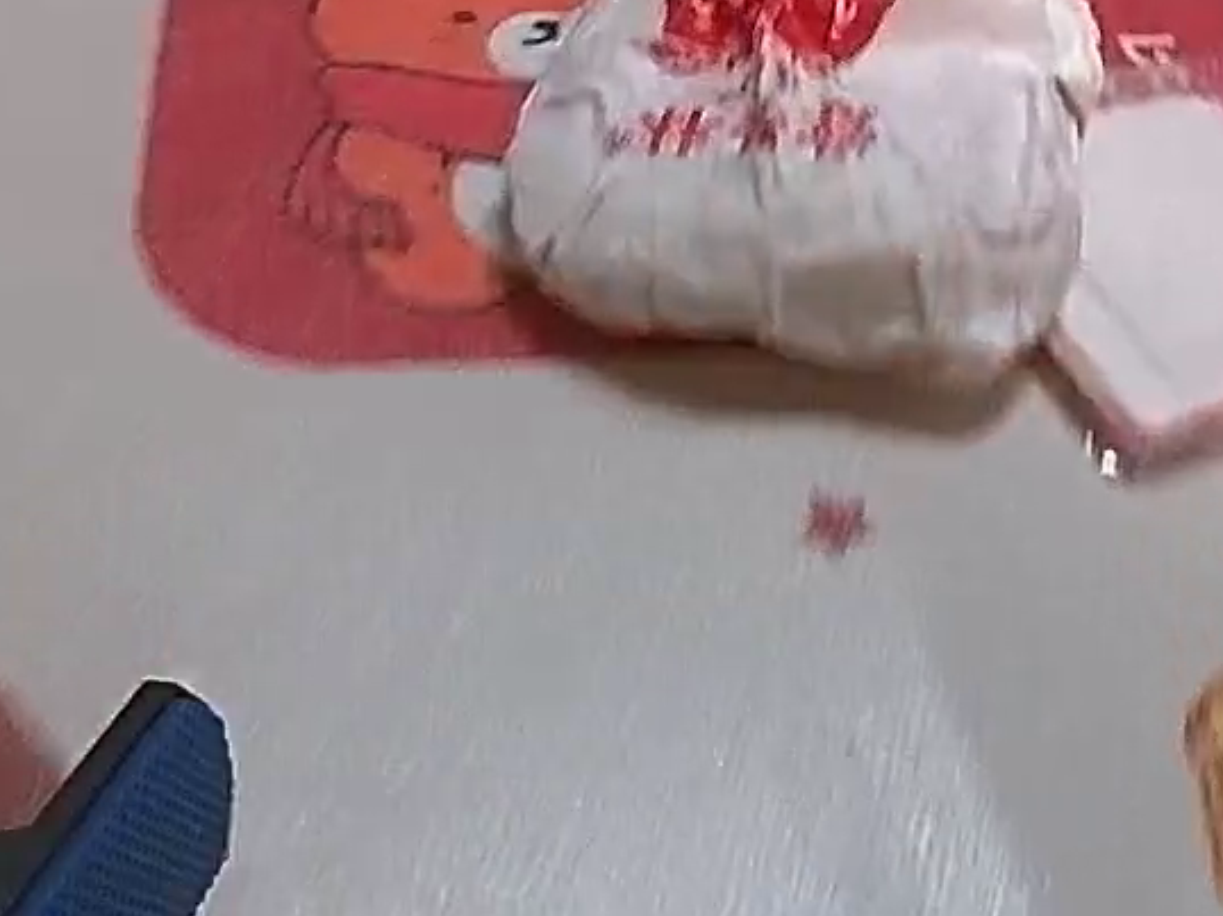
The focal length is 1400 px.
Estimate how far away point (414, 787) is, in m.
0.184
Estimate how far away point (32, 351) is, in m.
0.219
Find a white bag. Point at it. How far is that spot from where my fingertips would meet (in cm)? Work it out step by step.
Where the fingertips would meet: pixel (773, 650), depth: about 13.1 cm
White bag: pixel (805, 164), depth: about 24.5 cm
Ahead = object depth - fingertip depth = 24.5 - 13.1 = 11.4 cm
Right of the fingertips: about 0.5 cm
Down from the fingertips: about -5.6 cm
Distance = sqrt(ahead^2 + right^2 + down^2) = sqrt(11.4^2 + 0.5^2 + (-5.6)^2) = 12.7 cm
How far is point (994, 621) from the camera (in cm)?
22.9
